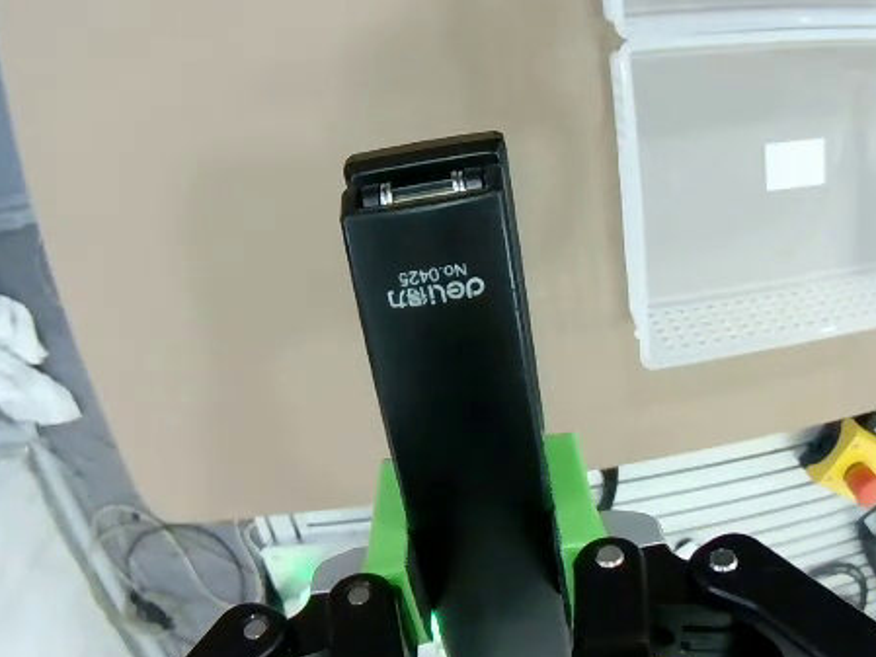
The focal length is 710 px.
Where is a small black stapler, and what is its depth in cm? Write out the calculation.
Pixel: (447, 396)
Opposite edges: (385, 425), (542, 403)
Span in the image = √((542 - 385)² + (425 - 403)²) = 159 px
Actual span ≈ 2.7 cm
Distance from the camera = focal length × actual span / span in the image = 710 × 2.7 / 159 = 12.1 cm
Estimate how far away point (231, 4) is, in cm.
43.2
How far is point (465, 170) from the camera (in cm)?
12.0
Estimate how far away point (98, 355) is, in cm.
52.0
